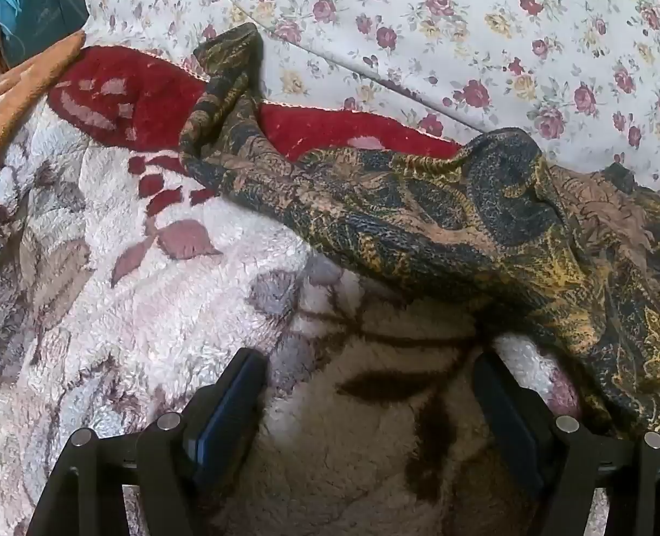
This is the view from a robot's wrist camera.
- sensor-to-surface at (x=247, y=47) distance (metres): 0.26
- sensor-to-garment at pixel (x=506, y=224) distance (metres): 0.14
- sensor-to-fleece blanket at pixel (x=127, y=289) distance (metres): 0.16
